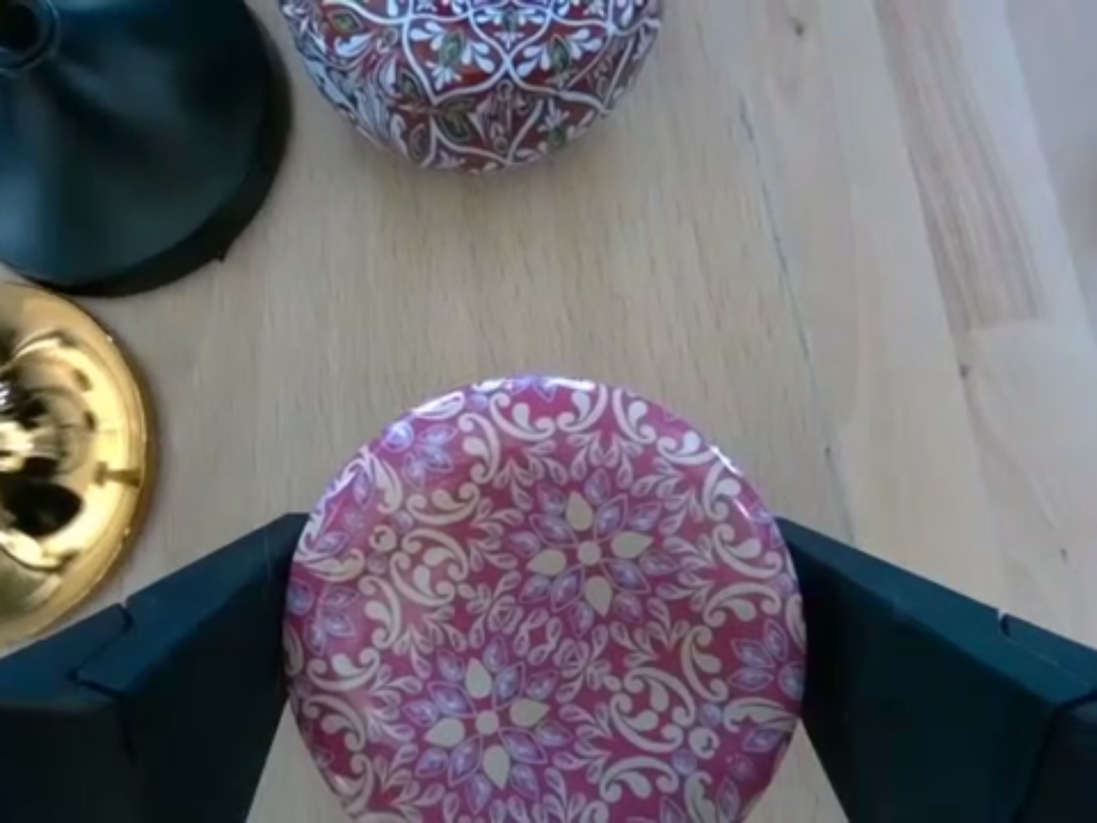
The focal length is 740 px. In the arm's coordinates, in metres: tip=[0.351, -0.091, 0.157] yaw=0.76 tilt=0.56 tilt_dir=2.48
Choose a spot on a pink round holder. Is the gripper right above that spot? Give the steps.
Pink round holder: at (545, 600)
Going straight down, the gripper lands at: (530, 547)
Error right in the image ≈ 0.002 m
Error up in the image ≈ -0.007 m
Image right, in the arm's axes = (cos(yaw), sin(yaw)) = (cos(0.76), sin(0.76)) = (0.725, 0.689)
Image up, in the arm's axes = (-sin(yaw), cos(yaw)) = (-0.689, 0.725)
Move = error right × image right + error up × image up = 0.002 × (0.725, 0.689) + (-0.007) × (-0.689, 0.725) = (0.006, -0.004) m
Target = tip + move = (0.351, -0.091) + (0.006, -0.004) = (0.357, -0.095) m
Length of the move = √(0.006² + (-0.004)²) = 0.007 m
Lined up (within 0.02 m)? 0.007 < 0.02, so yes
